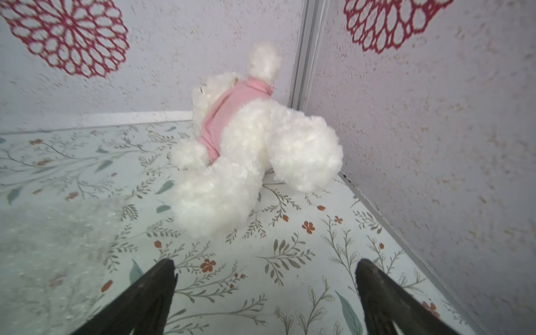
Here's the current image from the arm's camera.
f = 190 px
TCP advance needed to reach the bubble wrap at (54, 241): 8.4 cm
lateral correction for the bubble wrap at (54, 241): Left
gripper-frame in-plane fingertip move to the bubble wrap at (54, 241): 23.4 cm left / 7.5 cm down
